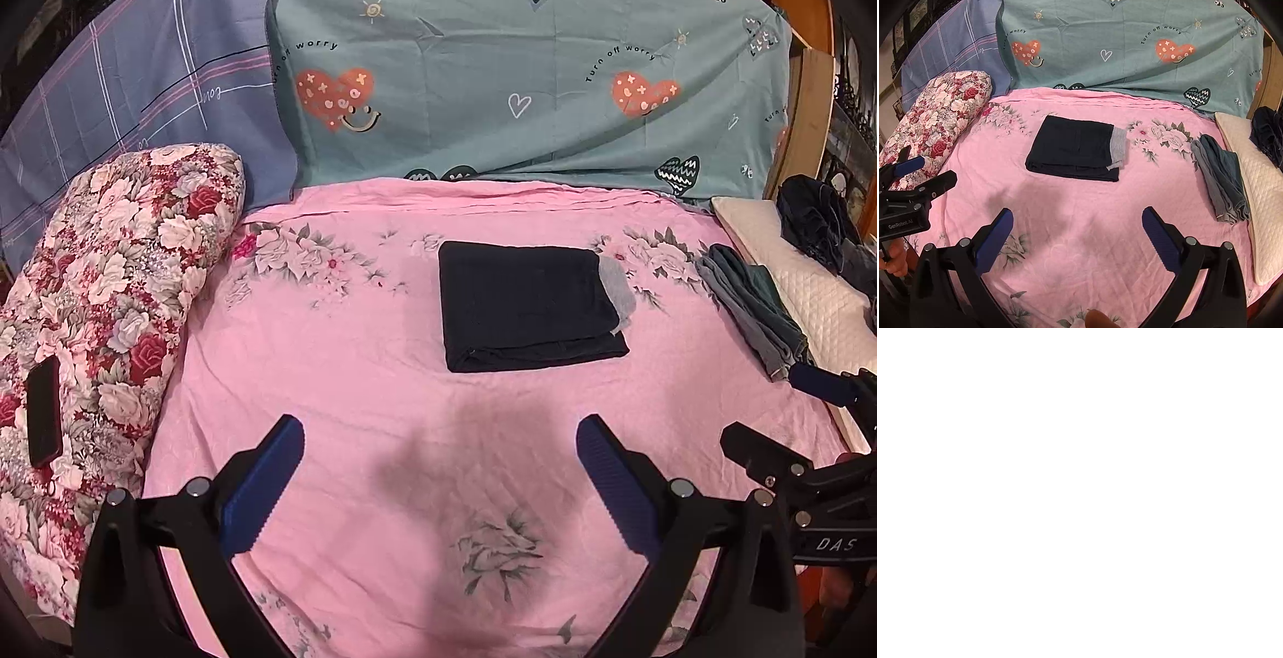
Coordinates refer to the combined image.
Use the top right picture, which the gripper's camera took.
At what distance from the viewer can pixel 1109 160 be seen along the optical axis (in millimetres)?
332

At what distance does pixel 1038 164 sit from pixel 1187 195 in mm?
376

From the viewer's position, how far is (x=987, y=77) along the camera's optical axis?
55.3 centimetres

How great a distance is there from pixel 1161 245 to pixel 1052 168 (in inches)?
12.36

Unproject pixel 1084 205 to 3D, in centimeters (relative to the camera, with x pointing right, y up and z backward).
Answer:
(1.1, -8.6, -31.8)

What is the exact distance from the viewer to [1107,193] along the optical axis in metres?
0.33

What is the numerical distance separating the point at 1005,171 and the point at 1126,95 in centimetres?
48.9

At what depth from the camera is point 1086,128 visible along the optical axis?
38.8 centimetres

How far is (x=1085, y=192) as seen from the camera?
33.9 centimetres

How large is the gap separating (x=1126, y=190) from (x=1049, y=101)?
17.61 inches

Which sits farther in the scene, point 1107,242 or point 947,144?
point 947,144

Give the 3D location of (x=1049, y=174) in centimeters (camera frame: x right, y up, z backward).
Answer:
(-7.2, -2.4, -37.3)

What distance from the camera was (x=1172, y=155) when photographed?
1.275ft

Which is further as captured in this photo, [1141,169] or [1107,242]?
[1141,169]

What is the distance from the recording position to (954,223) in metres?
0.28

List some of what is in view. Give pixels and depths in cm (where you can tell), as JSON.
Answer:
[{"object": "folded pants", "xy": [1073, 149], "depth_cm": 36.6}, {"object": "pillow", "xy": [1260, 186]}, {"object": "bed", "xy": [1106, 240], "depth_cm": 26.6}]

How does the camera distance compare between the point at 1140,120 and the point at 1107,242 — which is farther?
the point at 1140,120

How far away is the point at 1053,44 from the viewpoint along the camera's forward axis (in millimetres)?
471
